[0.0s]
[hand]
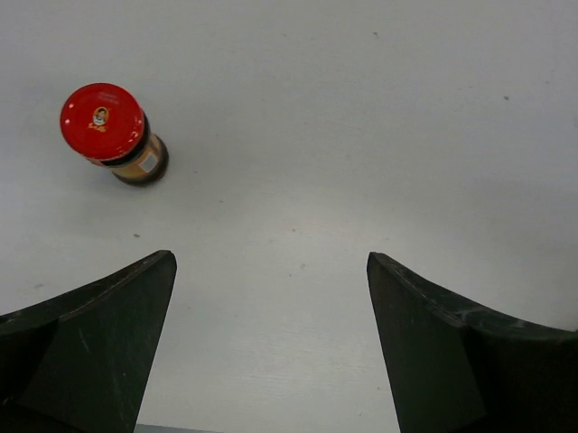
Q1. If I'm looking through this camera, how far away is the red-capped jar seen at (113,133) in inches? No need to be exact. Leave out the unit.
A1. 12

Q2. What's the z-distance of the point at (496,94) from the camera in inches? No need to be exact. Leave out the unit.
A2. 19

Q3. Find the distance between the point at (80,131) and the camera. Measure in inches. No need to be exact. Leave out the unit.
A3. 11

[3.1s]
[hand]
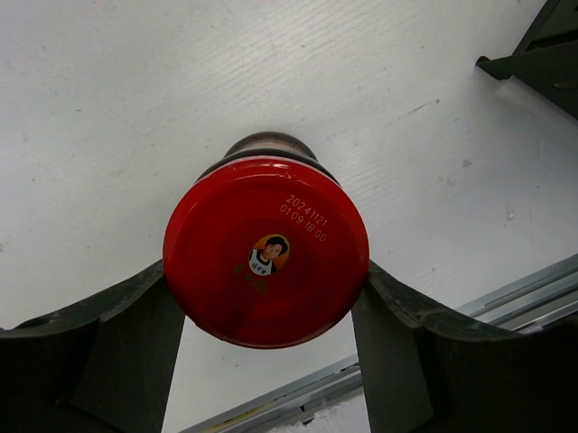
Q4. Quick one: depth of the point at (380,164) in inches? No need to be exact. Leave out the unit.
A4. 9

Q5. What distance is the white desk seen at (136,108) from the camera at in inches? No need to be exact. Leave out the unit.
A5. 9

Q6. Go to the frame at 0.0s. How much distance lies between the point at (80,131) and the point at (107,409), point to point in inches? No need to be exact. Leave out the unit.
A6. 10

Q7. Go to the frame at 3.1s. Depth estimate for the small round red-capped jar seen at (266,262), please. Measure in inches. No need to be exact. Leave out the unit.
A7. 4

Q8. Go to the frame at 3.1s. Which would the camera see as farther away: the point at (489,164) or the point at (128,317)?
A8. point at (489,164)

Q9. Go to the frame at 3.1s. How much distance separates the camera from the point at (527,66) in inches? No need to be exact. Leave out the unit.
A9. 8

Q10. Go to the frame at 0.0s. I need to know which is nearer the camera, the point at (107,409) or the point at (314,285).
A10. point at (107,409)

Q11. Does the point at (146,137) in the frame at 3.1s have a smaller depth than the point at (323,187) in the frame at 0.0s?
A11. yep

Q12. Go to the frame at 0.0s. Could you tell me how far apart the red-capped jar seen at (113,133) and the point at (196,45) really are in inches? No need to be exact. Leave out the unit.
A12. 9

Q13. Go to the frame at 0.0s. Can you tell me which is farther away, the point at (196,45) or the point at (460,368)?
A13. point at (196,45)

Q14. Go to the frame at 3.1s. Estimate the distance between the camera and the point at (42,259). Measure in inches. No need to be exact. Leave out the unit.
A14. 10

